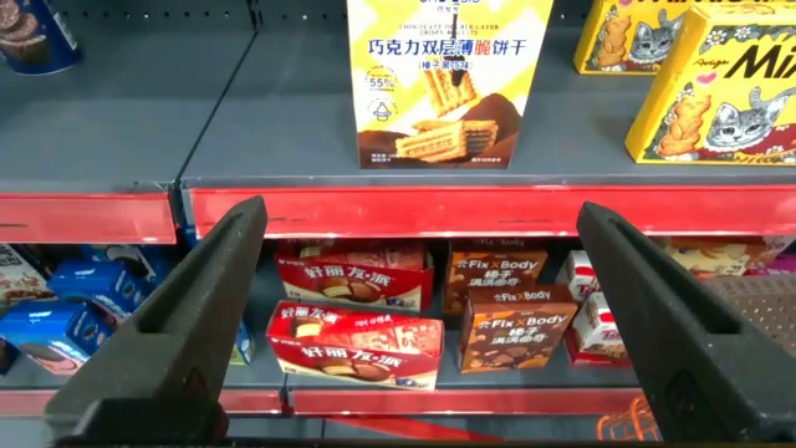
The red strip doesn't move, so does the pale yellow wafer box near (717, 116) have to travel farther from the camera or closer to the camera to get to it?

farther

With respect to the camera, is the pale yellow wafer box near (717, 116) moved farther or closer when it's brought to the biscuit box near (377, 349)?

farther

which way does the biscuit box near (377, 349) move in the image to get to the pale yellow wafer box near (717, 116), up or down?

up

